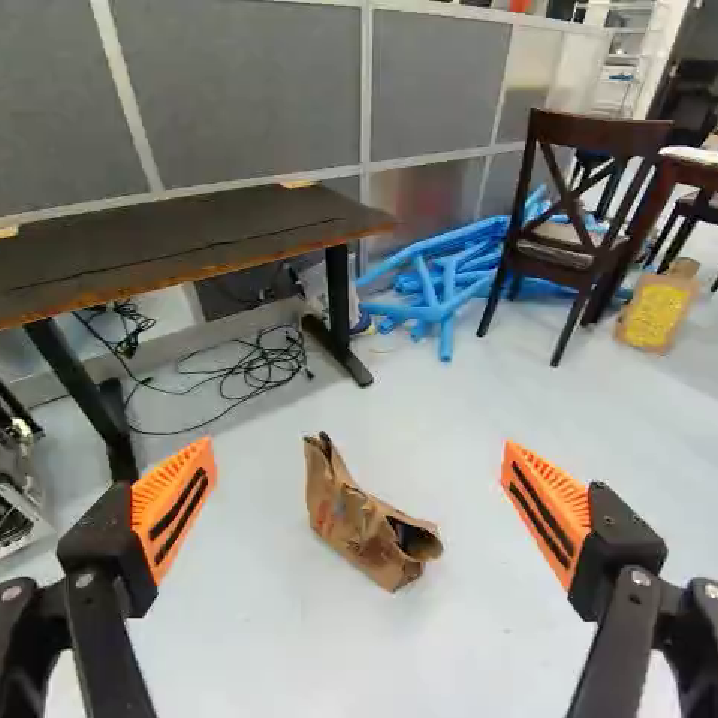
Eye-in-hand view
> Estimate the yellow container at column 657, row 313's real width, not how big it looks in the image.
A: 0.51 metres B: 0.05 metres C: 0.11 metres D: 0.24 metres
D: 0.24 metres
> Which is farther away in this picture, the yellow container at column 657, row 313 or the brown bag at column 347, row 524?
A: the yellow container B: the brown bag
A: the yellow container
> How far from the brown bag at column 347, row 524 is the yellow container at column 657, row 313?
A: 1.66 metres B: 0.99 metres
A: 1.66 metres
